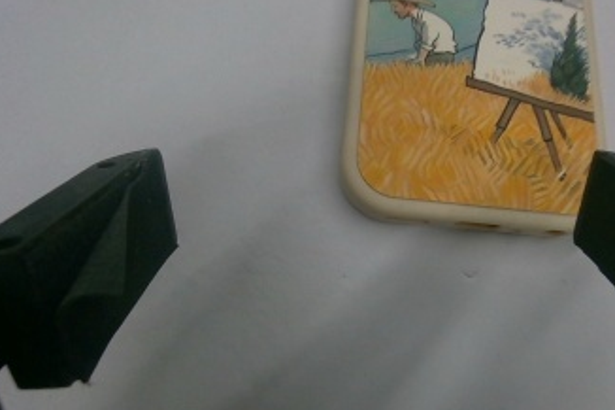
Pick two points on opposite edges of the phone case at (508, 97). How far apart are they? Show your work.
True span ≈ 7.7 cm
Endpoints: (349, 97), (597, 97)
Span in the image = 597 − 349 = 248 px
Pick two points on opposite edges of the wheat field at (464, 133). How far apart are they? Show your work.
True span ≈ 7.0 cm
Endpoints: (361, 123), (594, 146)
Span in the image = √((594 − 361)² + (146 − 123)²) = 234 px
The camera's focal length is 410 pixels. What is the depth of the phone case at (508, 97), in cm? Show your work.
Depth = focal length × true span ÷ span in the image = 410 × 7.7 ÷ 248 = 12.7 cm
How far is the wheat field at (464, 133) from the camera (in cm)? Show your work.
Depth = focal length × true span ÷ span in the image = 410 × 7.0 ÷ 234 = 12.3 cm
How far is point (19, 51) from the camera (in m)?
0.12
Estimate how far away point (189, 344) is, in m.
0.11
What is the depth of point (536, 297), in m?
0.12
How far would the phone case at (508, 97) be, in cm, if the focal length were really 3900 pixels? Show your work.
Depth = focal length × true span ÷ span in the image = 3900 × 7.7 ÷ 248 = 121.1 cm
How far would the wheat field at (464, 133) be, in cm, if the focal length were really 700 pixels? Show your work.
Depth = focal length × true span ÷ span in the image = 700 × 7.0 ÷ 234 = 20.9 cm
